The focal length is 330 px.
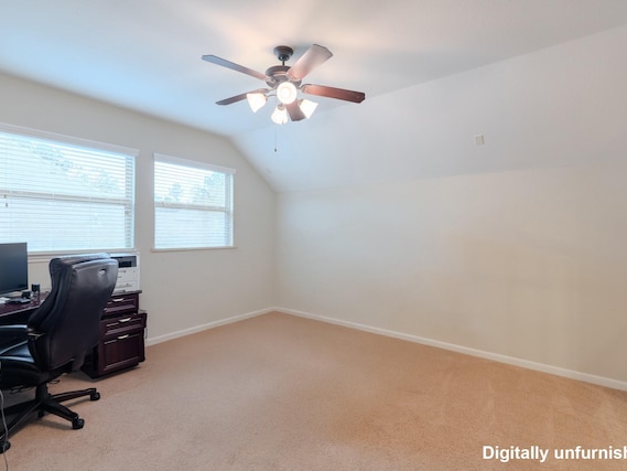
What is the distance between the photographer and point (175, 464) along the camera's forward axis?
1942 millimetres

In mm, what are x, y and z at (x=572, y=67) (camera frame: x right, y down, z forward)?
(1937, -1253, 2494)

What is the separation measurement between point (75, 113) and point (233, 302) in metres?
3.04

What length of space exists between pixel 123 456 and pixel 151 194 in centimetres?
284

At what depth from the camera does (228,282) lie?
4.90 meters

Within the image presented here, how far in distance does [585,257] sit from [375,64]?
2619 millimetres

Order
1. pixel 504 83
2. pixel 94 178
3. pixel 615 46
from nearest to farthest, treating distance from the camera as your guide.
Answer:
pixel 615 46
pixel 504 83
pixel 94 178

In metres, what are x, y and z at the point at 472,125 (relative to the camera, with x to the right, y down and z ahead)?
(1.55, -1.07, 3.24)

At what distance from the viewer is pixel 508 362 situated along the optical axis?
3.48 metres

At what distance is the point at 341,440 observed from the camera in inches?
85.8

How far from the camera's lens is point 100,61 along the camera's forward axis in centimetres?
266

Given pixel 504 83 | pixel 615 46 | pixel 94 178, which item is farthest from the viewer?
pixel 94 178

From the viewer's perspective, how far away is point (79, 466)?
1.91 metres

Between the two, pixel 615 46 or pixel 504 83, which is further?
pixel 504 83

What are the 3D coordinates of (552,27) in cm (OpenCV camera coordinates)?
(155, -135, 216)

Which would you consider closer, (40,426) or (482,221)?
(40,426)

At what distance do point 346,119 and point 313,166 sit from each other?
1035mm

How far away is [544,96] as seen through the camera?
2.75 metres

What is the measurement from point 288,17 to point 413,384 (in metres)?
3.06

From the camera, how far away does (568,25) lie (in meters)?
2.15

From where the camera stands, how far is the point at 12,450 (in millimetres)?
2036

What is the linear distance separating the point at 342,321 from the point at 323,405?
2.26 meters

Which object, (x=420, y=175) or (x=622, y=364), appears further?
(x=420, y=175)
